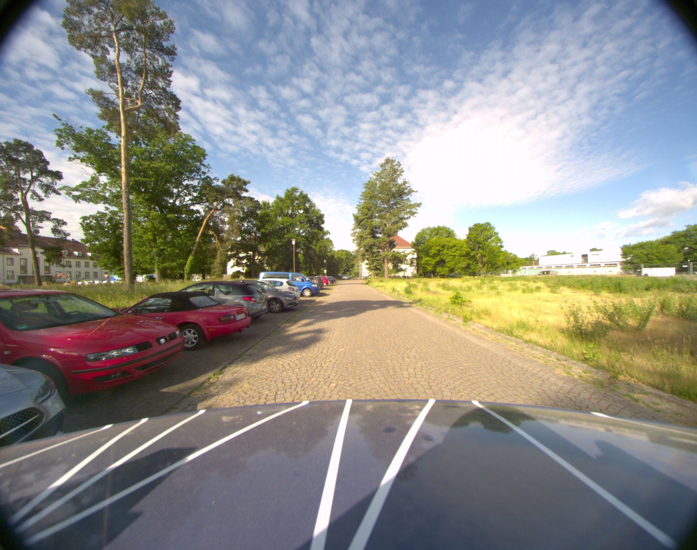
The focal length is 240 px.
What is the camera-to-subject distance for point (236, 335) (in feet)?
18.7

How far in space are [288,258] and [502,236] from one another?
162 ft

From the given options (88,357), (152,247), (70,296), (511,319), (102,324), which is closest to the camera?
(88,357)

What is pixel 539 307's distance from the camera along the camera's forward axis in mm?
11231

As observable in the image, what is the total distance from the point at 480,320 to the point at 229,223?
139ft

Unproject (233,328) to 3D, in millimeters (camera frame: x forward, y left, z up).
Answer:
(5643, 2695, -1164)

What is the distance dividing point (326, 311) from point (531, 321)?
25.9 feet

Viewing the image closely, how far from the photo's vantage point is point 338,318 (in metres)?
9.55

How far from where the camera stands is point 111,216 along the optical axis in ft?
177

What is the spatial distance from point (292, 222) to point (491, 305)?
195 ft

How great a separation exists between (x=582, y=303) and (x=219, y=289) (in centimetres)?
1630

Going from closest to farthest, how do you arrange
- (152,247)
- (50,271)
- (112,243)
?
(152,247) → (112,243) → (50,271)

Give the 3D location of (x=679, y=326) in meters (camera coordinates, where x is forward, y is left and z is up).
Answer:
(6.74, -9.08, -1.35)

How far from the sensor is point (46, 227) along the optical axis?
37799 millimetres

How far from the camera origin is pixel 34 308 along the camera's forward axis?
361 centimetres

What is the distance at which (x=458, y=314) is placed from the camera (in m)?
9.22

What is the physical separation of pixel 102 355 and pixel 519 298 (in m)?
17.6

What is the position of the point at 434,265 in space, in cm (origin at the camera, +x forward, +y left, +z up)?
(7062, -2430, 358)

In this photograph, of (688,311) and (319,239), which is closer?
(688,311)

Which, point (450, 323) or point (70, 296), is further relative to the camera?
point (70, 296)

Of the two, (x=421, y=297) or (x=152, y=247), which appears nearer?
(x=421, y=297)

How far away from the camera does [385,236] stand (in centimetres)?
5722

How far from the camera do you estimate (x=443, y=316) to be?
9819 mm
